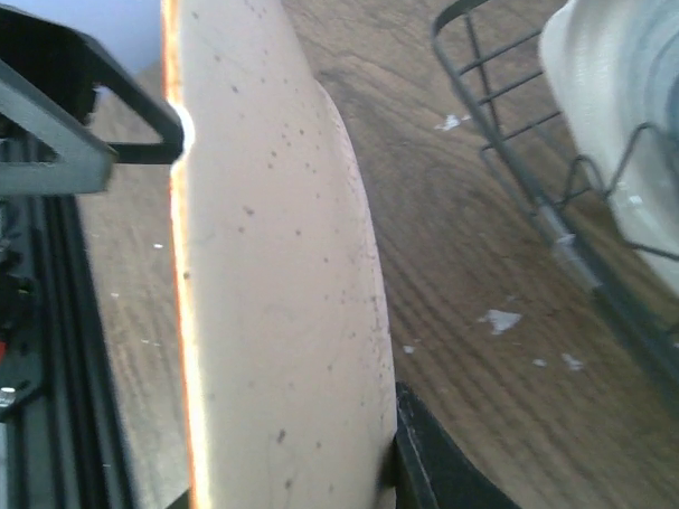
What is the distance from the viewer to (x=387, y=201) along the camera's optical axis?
1.069 feet

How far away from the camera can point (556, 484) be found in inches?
8.49

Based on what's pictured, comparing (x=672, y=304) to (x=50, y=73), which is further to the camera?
(x=672, y=304)

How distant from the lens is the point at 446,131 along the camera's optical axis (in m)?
0.339

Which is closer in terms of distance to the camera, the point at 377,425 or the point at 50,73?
the point at 377,425

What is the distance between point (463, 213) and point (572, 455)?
0.514ft

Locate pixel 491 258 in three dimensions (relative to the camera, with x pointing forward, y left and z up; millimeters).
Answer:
(280, -97, -3)

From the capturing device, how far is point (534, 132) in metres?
0.312

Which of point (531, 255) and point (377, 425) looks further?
point (531, 255)

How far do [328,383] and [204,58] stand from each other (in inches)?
1.67

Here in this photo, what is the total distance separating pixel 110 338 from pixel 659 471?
1.213 feet

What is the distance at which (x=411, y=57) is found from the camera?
1.278ft

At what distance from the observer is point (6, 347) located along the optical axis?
37.1 centimetres

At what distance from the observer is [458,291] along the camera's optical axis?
0.277 meters

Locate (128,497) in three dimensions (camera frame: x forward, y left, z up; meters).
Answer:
(0.286, 0.139, -0.160)

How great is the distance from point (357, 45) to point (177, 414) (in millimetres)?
361

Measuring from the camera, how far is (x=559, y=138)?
0.303 m

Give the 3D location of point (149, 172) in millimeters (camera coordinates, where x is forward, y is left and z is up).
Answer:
(436, 192, 82)

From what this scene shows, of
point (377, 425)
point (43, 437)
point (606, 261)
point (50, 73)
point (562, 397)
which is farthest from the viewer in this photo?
point (43, 437)

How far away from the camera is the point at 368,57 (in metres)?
0.408

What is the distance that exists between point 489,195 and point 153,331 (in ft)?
0.894

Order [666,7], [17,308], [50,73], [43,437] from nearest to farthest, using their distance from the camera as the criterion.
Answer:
[666,7] < [50,73] < [43,437] < [17,308]

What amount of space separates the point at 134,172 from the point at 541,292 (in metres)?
0.393
